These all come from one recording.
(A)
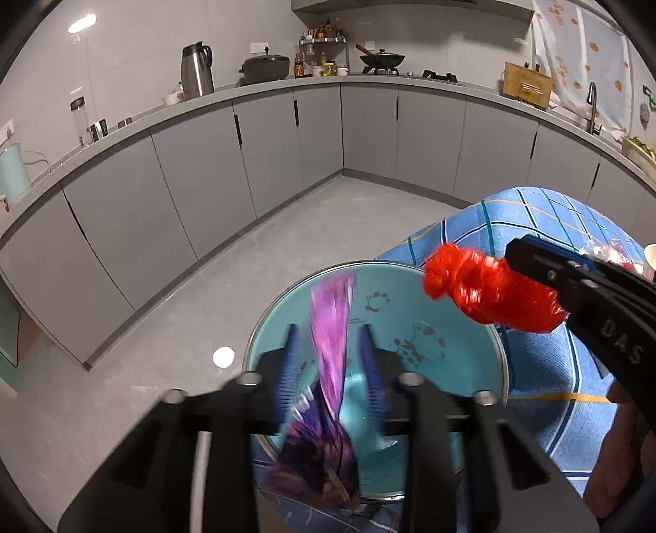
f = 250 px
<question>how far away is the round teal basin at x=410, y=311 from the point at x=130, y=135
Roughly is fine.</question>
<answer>approx. 0.99 metres</answer>
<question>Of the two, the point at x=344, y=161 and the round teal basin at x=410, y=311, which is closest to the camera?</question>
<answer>the round teal basin at x=410, y=311</answer>
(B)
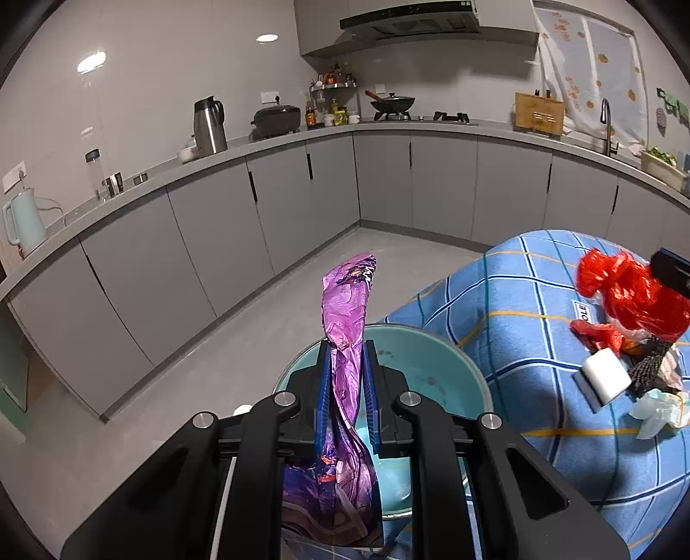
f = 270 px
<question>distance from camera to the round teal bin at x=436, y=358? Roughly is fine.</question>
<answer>approx. 0.30 metres</answer>
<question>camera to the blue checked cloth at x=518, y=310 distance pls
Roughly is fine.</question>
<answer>approx. 0.28 metres</answer>
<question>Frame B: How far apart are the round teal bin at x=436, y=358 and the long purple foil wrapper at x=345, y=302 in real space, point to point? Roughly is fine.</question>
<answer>approx. 0.20 metres</answer>
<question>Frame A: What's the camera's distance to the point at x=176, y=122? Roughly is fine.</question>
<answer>approx. 0.73 metres</answer>
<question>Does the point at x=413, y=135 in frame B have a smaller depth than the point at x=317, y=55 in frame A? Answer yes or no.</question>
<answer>yes</answer>
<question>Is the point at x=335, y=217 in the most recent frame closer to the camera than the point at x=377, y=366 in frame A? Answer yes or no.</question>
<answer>no</answer>
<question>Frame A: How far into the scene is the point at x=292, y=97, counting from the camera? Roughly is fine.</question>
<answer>approx. 1.14 metres</answer>
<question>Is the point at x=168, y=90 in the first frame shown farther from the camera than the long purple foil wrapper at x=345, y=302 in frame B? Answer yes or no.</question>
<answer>yes</answer>
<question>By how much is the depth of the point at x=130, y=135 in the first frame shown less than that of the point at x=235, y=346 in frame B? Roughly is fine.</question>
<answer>0.54 metres</answer>
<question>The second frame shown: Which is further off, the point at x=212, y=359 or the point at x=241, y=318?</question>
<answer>the point at x=241, y=318</answer>
